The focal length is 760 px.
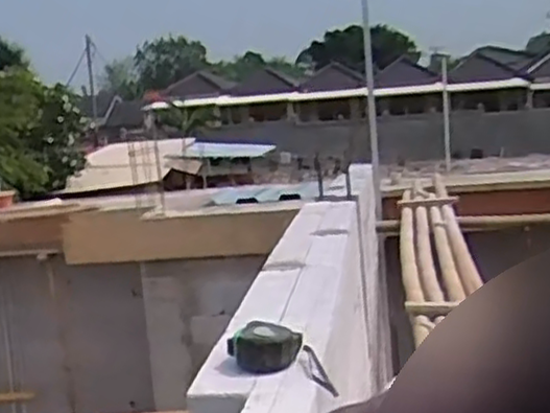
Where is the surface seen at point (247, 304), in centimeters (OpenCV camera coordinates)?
(-4.4, 15.8, 122.2)

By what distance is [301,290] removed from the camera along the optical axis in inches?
51.84

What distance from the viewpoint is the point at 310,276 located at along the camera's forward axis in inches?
52.69

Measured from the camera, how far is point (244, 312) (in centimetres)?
120.8

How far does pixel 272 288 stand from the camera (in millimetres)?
1311

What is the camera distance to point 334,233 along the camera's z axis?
5.495 feet

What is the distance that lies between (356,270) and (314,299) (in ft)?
2.107

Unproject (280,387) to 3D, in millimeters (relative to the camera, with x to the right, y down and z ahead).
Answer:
(6, 202, 847)

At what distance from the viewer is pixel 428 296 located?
2.713m

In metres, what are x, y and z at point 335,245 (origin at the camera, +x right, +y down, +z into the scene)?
(0.133, 0.085, 1.662)

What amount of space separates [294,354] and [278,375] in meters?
0.031

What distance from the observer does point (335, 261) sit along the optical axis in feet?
5.569

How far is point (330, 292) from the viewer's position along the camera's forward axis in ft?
4.474

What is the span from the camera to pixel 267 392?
836 mm

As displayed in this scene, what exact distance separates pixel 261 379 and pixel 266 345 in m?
0.041
